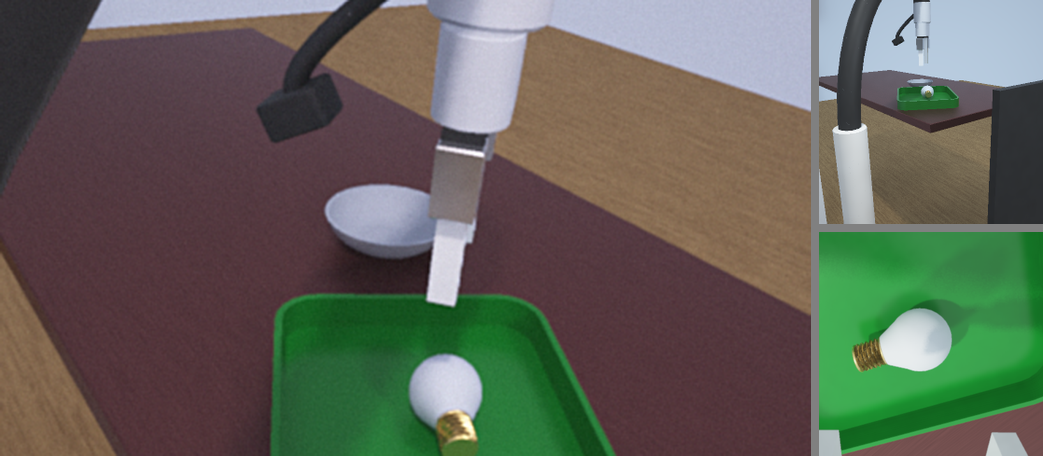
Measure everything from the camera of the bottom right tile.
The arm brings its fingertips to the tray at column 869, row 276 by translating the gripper 31 millimeters to the left, 41 millimeters up and 143 millimeters forward.
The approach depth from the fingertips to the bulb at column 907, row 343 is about 94 millimeters.
